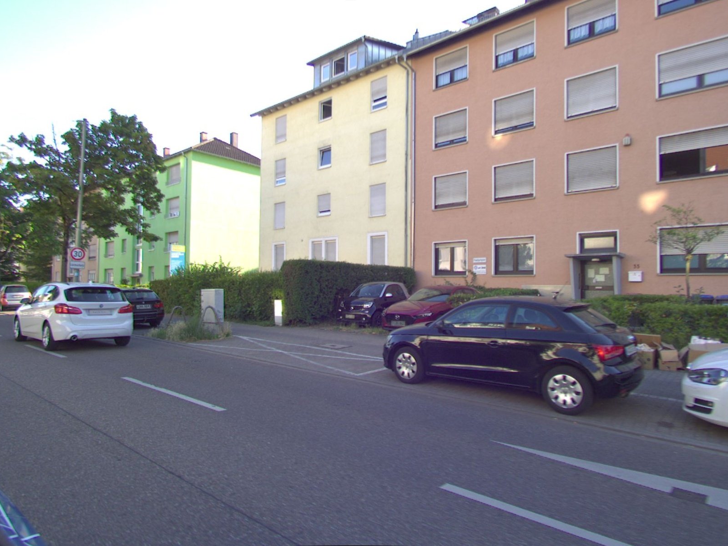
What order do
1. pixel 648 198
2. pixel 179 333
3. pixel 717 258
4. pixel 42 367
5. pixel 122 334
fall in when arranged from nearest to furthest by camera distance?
1. pixel 42 367
2. pixel 122 334
3. pixel 179 333
4. pixel 717 258
5. pixel 648 198

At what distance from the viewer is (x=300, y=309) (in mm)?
15404

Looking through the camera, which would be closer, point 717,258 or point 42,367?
point 42,367

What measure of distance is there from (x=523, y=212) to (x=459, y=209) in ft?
9.44

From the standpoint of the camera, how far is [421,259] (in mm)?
21285

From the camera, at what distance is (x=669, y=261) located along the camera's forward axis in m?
15.2

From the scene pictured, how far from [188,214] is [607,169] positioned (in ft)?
95.9

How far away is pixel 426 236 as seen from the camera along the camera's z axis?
69.2ft

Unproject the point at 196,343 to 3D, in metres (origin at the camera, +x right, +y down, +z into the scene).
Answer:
(-4.44, 1.83, 11.94)

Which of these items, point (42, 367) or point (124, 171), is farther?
point (124, 171)

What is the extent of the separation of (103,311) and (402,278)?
500 inches

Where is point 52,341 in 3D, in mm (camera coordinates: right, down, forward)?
(-6734, 1428, 9652)

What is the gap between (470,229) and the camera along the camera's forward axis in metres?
19.7

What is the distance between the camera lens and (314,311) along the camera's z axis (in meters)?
15.9

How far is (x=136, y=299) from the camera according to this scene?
34.3 ft

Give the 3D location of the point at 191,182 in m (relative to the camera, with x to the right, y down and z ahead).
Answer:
(-13.55, -6.88, 35.20)

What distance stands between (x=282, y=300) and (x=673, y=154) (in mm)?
16355

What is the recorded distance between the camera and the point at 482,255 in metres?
19.3

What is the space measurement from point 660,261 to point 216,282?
16.5 metres

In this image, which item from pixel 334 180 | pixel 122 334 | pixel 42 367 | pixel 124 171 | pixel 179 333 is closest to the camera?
pixel 42 367

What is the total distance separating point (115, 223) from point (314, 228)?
10215 mm

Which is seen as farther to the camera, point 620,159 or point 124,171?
point 124,171

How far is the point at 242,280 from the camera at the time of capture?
17.7 meters
